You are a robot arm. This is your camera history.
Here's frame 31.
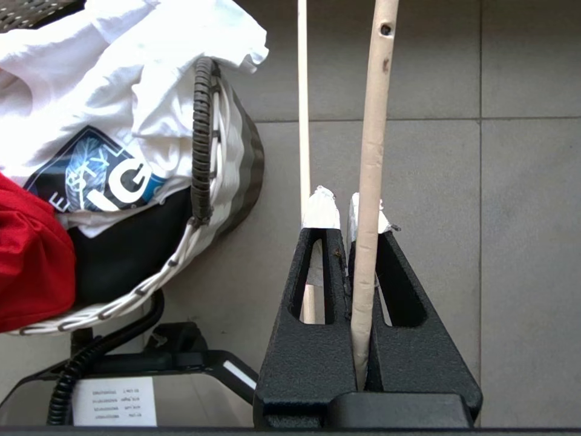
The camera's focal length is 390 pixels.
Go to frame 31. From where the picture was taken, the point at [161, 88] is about 324mm away.
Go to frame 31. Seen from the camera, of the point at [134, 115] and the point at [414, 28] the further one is the point at [414, 28].
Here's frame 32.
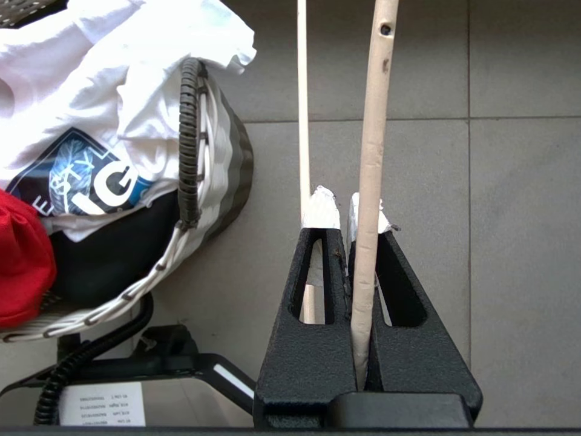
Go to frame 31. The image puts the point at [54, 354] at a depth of 739mm.
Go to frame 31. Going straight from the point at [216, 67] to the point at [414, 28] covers 463mm.
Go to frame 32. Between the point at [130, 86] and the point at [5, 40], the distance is 128mm.
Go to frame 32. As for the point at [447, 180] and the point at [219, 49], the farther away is the point at [447, 180].
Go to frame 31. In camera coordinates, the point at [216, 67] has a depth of 317mm.
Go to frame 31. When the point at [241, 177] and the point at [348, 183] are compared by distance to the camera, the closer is the point at [241, 177].
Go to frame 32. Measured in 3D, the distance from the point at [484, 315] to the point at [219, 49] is 593mm.
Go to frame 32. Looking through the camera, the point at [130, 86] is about 329mm away.
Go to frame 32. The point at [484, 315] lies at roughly 655mm from the camera.
